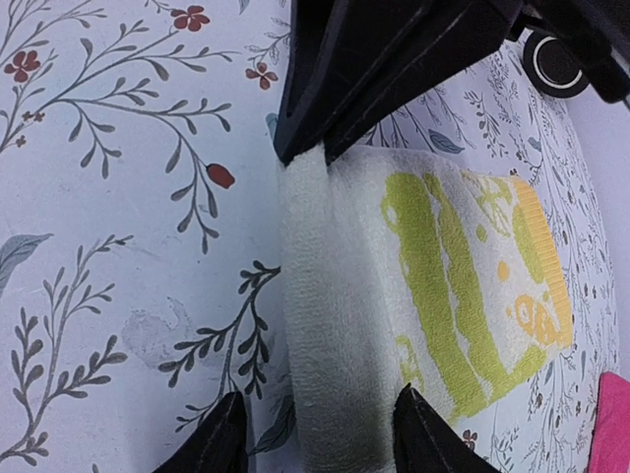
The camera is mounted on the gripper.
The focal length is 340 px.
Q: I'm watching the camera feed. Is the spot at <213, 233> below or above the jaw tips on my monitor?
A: In the shot, the spot at <213, 233> is above the jaw tips.
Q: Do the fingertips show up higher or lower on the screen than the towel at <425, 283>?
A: In the image, the fingertips appear lower than the towel at <425, 283>.
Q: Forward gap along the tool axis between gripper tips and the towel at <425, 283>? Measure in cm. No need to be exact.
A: Looks like 5 centimetres.
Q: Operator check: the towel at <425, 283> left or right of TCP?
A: Right, as far as I can tell.
